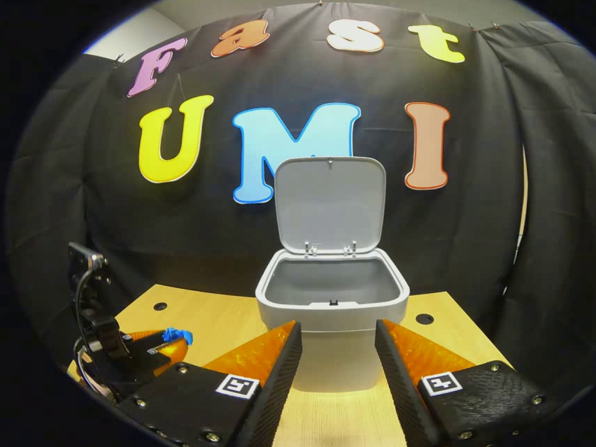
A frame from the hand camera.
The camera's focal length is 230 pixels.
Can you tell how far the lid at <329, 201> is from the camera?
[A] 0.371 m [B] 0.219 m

[A]

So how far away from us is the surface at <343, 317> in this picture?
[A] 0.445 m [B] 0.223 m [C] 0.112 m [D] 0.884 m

[B]

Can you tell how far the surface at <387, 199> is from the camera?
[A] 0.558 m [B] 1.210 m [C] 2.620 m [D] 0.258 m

[A]

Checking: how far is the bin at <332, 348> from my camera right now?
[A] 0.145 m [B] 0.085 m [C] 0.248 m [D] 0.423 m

[C]

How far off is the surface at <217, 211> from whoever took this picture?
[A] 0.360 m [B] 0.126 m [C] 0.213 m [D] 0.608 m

[D]

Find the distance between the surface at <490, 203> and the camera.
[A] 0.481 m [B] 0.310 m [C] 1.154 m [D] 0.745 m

[A]

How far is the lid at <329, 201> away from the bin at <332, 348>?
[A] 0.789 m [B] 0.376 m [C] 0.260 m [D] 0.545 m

[C]

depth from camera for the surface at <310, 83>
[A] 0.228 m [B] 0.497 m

[B]

